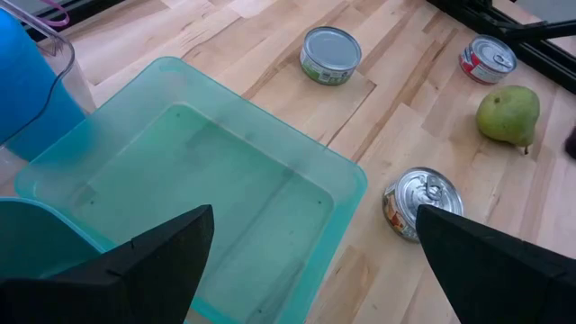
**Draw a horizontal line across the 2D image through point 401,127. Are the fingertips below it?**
yes

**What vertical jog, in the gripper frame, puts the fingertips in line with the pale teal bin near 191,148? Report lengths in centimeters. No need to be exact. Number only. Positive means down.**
+4

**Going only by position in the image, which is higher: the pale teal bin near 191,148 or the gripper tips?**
the pale teal bin near 191,148

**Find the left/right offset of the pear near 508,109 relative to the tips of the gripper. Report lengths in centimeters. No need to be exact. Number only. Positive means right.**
+29

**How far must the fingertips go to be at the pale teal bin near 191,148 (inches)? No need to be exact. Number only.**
10

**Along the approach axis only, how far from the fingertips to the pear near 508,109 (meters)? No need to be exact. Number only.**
0.31

